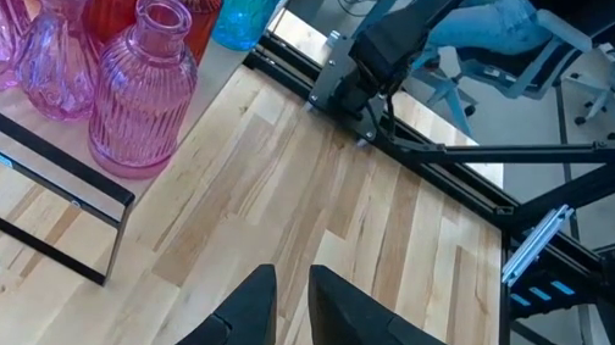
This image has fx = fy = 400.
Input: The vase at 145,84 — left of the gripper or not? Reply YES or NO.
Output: YES
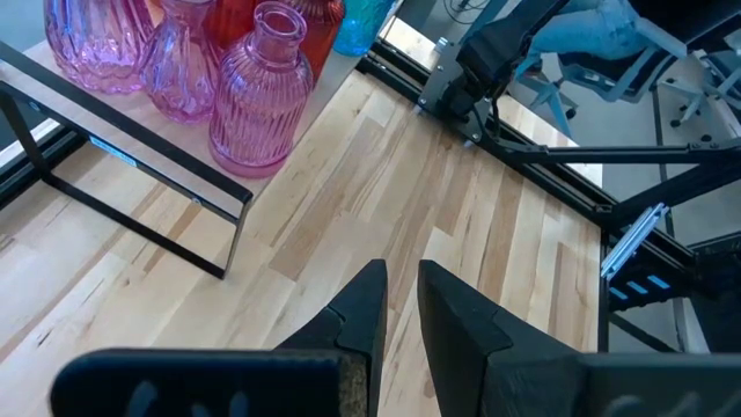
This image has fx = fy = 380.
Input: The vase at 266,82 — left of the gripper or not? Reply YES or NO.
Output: YES
